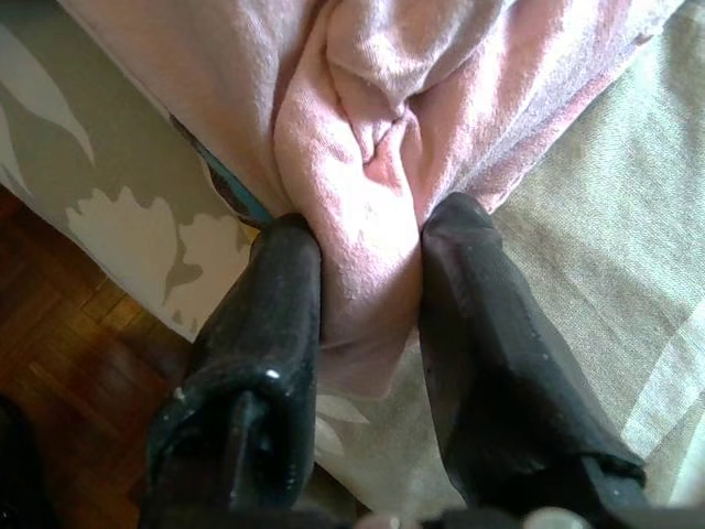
<question>Quick one: depth of the point at <499, 201>? A rough figure will do.</question>
<answer>103 mm.</answer>
<question>Which sits closer to the camera, the point at <669, 326> or the point at <342, 244>, in this frame?</question>
<answer>The point at <342, 244>.</answer>
<question>how far between the point at <641, 69> and the point at <669, 326>
A rough figure will do.</question>
<answer>65 mm.</answer>
<question>Between the point at <196, 222> and the point at <483, 160>, which is at greater depth?</question>
<answer>The point at <196, 222>.</answer>
<question>closer one? the point at <335, 82> / the point at <641, 69></question>
<answer>The point at <335, 82>.</answer>
<question>Straight-line distance, the point at <335, 82> to the point at <499, 201>? A rough figure will do.</question>
<answer>50 mm.</answer>
<question>Measure the point at <342, 244> to the point at <483, 160>, straight line. A rough figure will do.</question>
<answer>34 mm.</answer>
